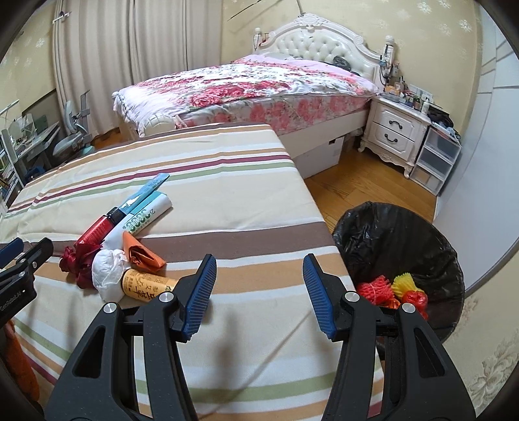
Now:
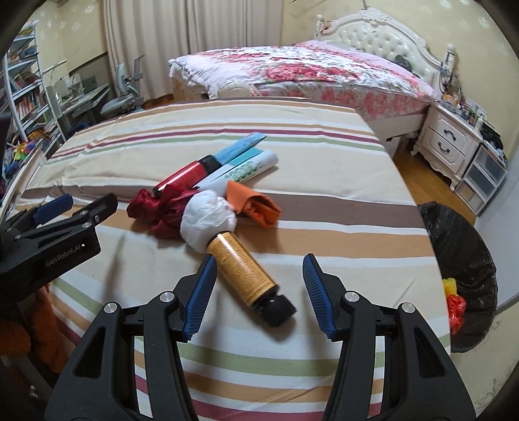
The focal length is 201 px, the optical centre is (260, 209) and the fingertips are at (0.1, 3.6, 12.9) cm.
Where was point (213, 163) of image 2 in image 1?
[118, 214]
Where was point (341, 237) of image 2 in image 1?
[225, 273]
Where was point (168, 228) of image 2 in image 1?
[85, 280]
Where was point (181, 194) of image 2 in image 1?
[90, 249]
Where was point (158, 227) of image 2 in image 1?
[78, 279]
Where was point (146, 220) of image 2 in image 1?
[72, 273]
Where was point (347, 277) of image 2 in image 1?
[229, 313]
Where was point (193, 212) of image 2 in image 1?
[97, 271]
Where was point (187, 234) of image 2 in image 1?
[98, 289]
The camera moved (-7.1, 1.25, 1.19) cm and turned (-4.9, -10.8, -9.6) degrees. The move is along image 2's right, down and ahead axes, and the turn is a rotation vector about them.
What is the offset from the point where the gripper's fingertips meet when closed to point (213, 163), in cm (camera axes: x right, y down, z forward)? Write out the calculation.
In image 1: (118, 214)
Lens distortion: too large to triangulate
Depth by eye ≈ 19.4 cm
Right of the camera ≈ -4.7 cm
Down from the camera ≈ -4.6 cm
Offset = (right, down, depth) - fingertips = (-4.7, -4.6, 19.4) - (0.1, 3.6, 12.9) = (-4.8, -8.2, 6.5) cm
Would closing now pinch that exact spot? no
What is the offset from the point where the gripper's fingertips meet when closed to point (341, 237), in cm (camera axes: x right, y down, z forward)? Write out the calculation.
In image 1: (225, 273)
Lens distortion: too large to triangulate
Depth by eye ≈ 15.0 cm
Right of the camera ≈ 6.5 cm
Down from the camera ≈ 2.3 cm
Offset = (right, down, depth) - fingertips = (6.5, 2.3, 15.0) - (0.1, 3.6, 12.9) = (6.4, -1.3, 2.1) cm
Would closing now pinch that exact spot? no
